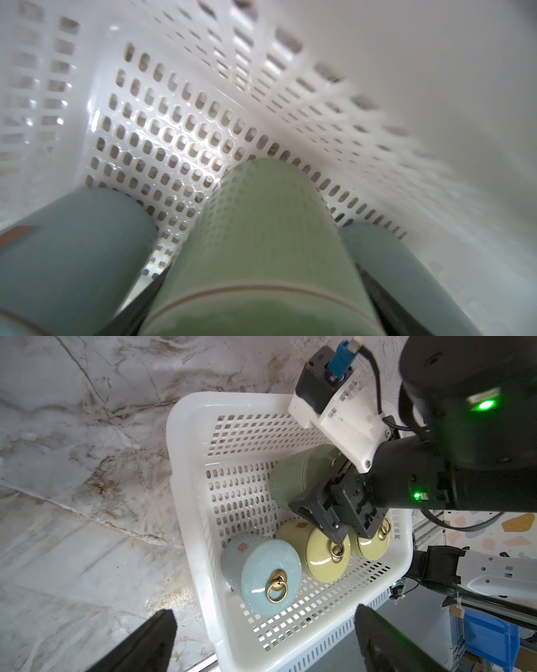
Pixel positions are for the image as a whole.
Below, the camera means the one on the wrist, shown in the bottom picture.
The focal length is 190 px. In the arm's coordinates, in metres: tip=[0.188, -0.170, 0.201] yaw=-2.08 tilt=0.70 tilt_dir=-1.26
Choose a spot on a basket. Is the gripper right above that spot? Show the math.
Basket: pixel (186, 516)
Spot straight below the gripper: (217, 571)
Gap right in the image ≈ -0.028 m
Gap up in the image ≈ 0.048 m
Image right, in the arm's axes = (cos(yaw), sin(yaw)) = (cos(-2.08), sin(-2.08)) = (-0.487, -0.873)
Image up, in the arm's axes = (-sin(yaw), cos(yaw)) = (0.873, -0.487)
Move = gap right × image right + gap up × image up = -0.028 × (-0.487, -0.873) + 0.048 × (0.873, -0.487) = (0.056, 0.001) m
New position = tip + move = (0.188, -0.170) + (0.056, 0.001) = (0.244, -0.169) m
Length of the move = √(0.056² + 0.001²) = 0.056 m
Lined up (within 0.02 m)? 0.056 ≥ 0.02, so no
